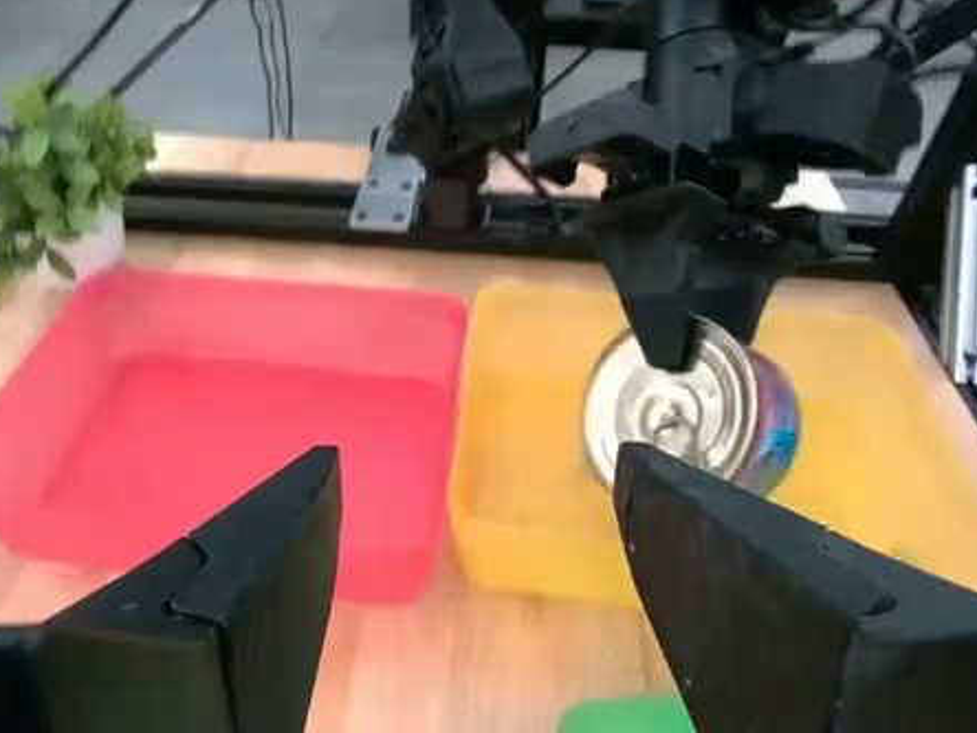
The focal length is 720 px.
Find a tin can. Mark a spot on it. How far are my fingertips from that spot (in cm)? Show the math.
Where the fingertips would meet: at (479, 469), depth ~ 11.0 cm
Tin can: at (711, 412), depth ~ 30.6 cm
Forward = object depth - fingertip depth = 30.6 - 11.0 = 19.6 cm
Right of the fingertips ~ 11.8 cm
Down from the fingertips ~ 1.0 cm
Distance = sqrt(forward**2 + right**2 + down**2) = sqrt(19.6**2 + 11.8**2 + 1.0**2) = 22.9 cm
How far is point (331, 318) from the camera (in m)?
0.483
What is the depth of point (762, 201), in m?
0.329
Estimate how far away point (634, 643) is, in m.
0.354
